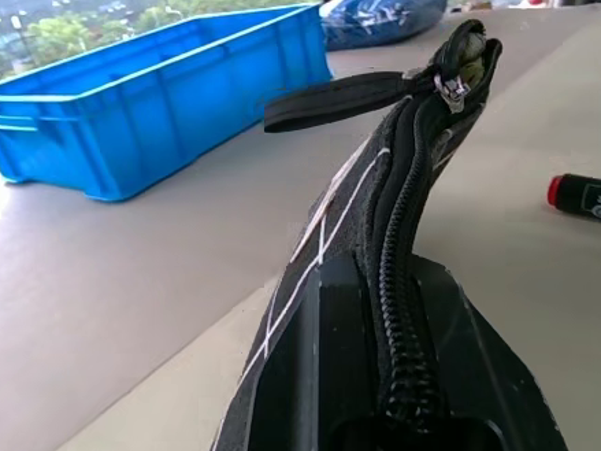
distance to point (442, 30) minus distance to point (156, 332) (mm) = 431
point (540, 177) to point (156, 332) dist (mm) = 202
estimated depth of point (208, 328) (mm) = 229
